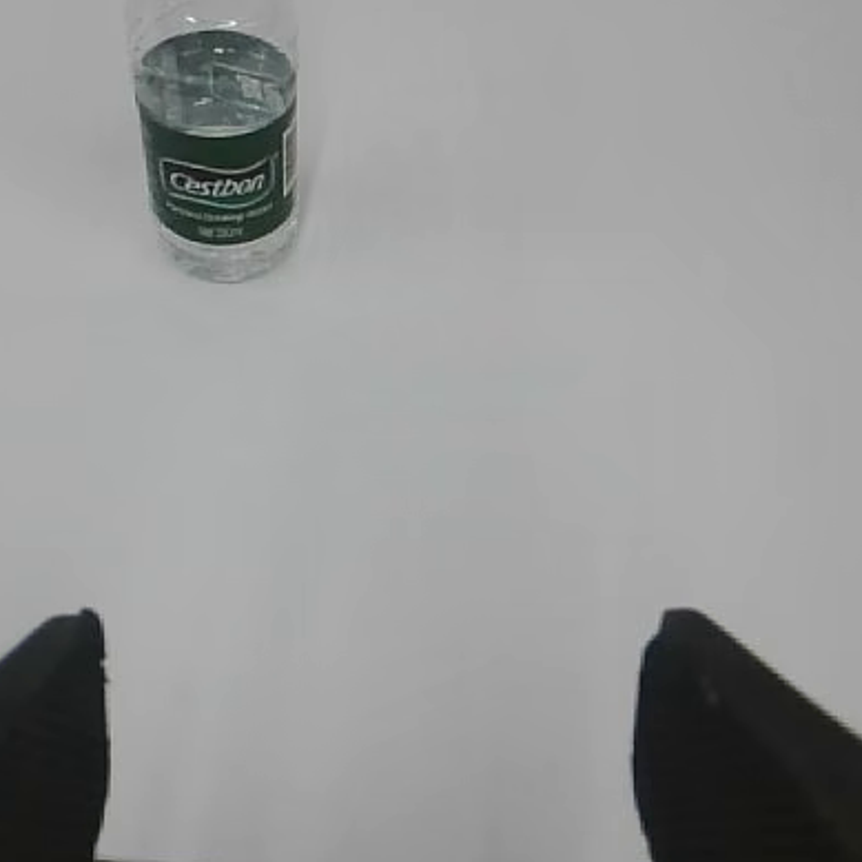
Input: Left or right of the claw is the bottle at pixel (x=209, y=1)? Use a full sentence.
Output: With respect to the fingers, the bottle at pixel (x=209, y=1) is located on the left.
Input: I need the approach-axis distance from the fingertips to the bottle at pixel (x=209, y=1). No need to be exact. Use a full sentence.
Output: Moving straight along its axis, the tool tip reaches the level of the bottle at pixel (x=209, y=1) after 0.26 m.
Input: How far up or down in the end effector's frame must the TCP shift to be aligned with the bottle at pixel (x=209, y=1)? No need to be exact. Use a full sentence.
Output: In the gripper's frame, the vertical correction needed to align with the bottle at pixel (x=209, y=1) is 0.05 m up.
